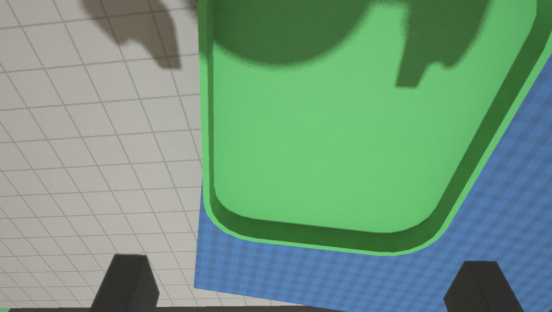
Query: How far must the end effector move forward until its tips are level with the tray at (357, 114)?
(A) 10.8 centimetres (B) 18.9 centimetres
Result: A
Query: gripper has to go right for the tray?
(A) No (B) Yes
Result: B
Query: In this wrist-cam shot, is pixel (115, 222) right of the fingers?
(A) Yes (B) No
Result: B
